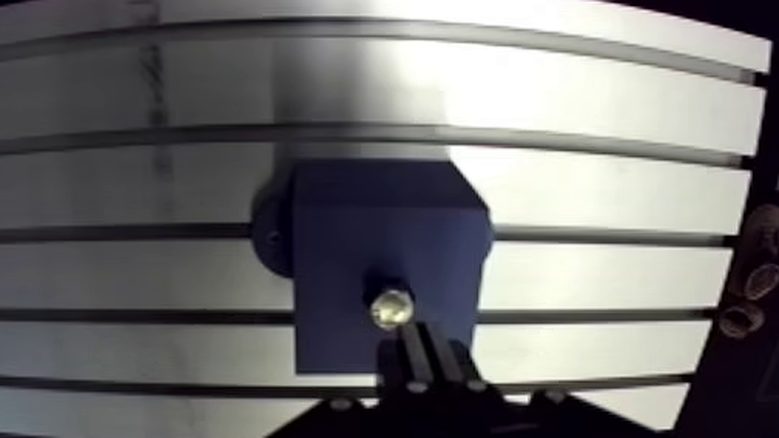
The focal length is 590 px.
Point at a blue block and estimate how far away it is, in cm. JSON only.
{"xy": [343, 239], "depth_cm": 22.0}
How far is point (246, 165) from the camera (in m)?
0.279
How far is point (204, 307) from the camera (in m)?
0.314
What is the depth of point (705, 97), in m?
0.255
